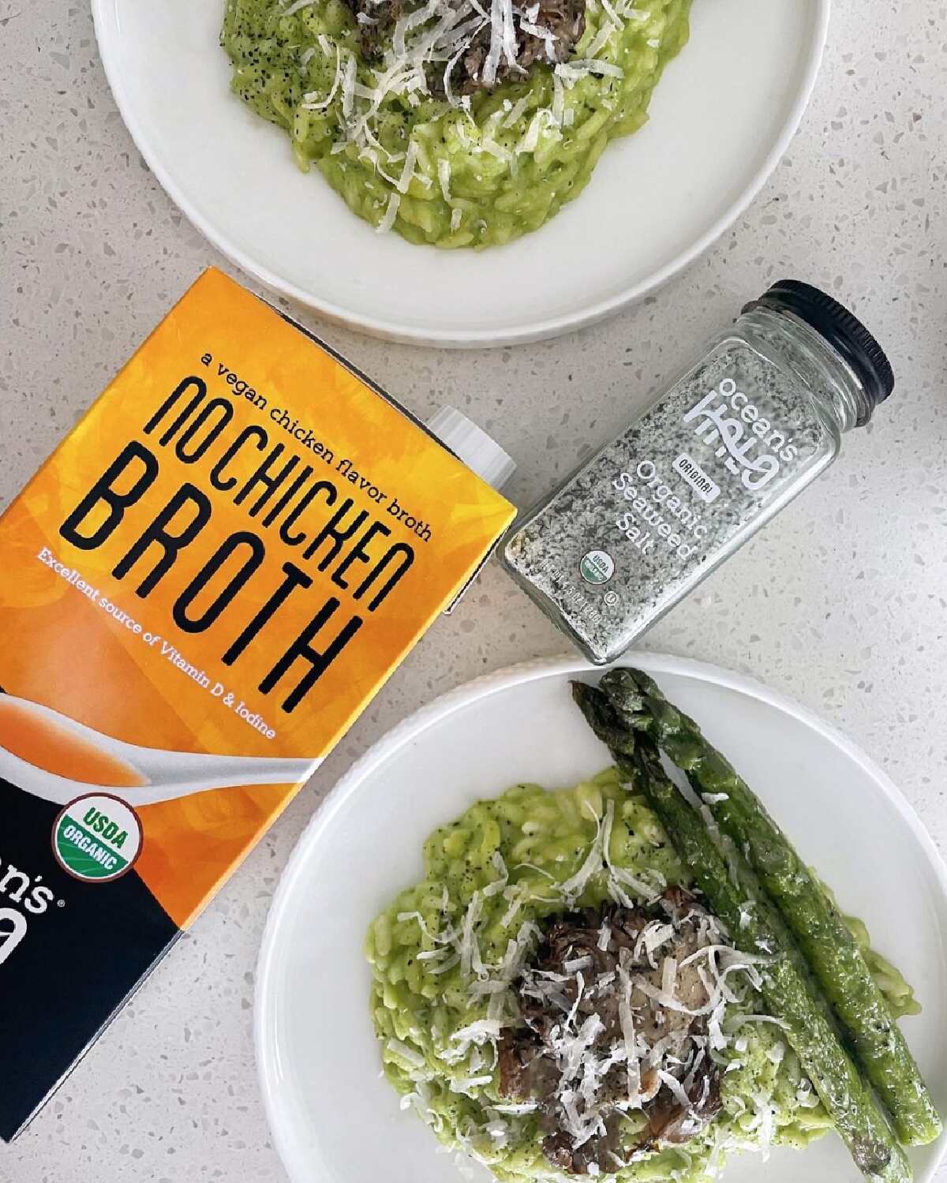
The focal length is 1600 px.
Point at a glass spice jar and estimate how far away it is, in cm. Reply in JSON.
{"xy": [700, 467], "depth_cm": 43.3}
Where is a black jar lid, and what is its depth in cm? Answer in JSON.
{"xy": [835, 331], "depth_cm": 43.4}
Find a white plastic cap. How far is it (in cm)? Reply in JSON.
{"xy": [472, 446], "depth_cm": 41.9}
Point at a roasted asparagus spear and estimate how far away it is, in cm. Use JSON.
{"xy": [792, 904], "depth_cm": 45.0}
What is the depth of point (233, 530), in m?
0.39
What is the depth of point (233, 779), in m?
0.39
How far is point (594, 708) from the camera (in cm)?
45.6
